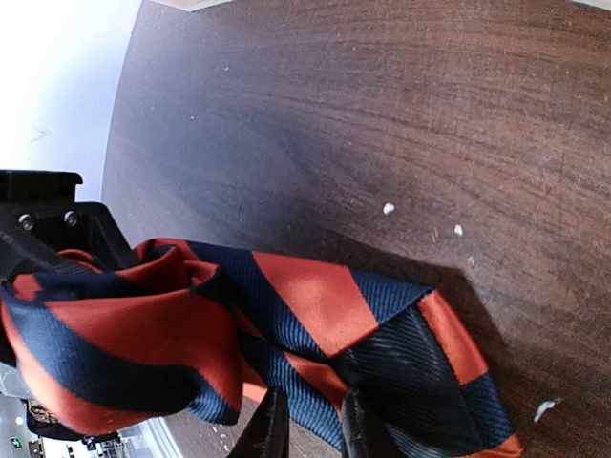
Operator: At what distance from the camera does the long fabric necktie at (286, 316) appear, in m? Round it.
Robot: ~0.09m
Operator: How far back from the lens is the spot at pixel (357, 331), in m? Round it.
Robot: ~0.08m
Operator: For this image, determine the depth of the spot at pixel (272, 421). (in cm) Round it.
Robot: ~7cm
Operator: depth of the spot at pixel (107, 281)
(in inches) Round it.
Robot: ~3in
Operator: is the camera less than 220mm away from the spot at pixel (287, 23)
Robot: yes
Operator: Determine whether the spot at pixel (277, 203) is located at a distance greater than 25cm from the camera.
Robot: no
